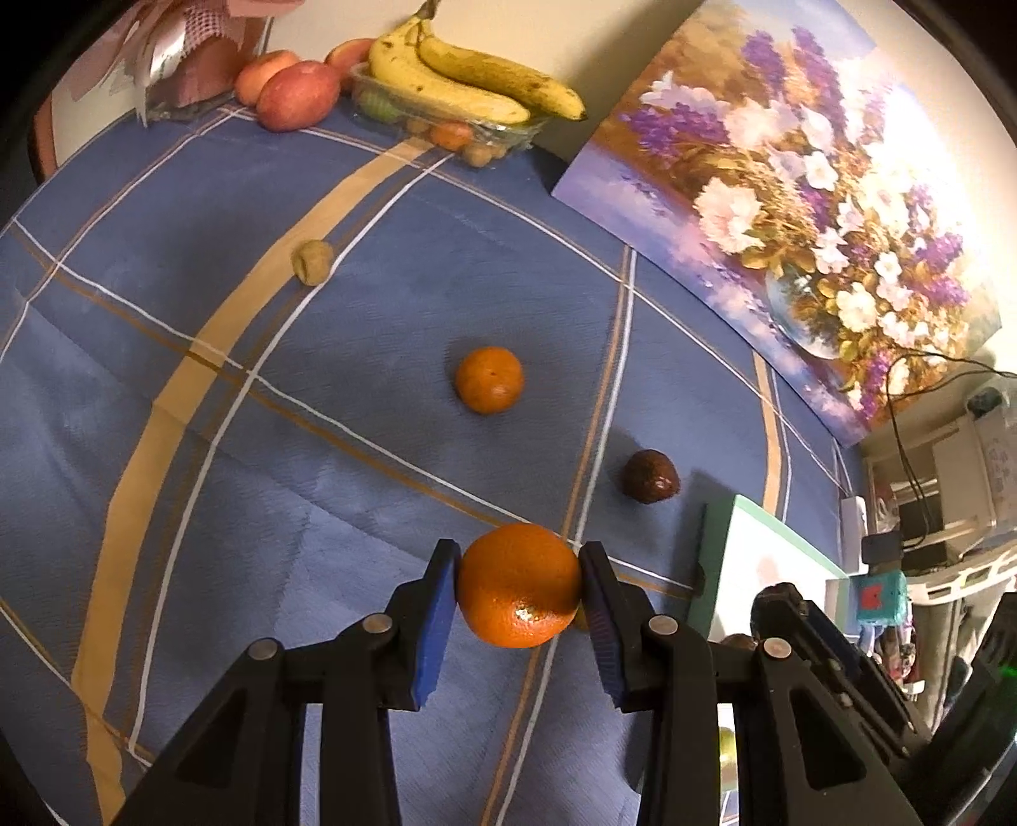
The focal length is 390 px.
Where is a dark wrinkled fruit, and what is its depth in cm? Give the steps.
Pixel: (648, 477)
Opposite edges: (642, 450), (655, 502)
Span in pixels = √((655 − 642)² + (502 − 450)²) = 54 px
Physical span ≈ 3.3 cm
Depth = focal length × physical span / span in pixels = 390 × 3.3 / 54 = 23.8 cm
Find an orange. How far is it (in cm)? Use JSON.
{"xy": [520, 583], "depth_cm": 9.8}
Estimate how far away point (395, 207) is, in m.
0.231
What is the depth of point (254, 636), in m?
0.132
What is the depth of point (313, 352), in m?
0.182
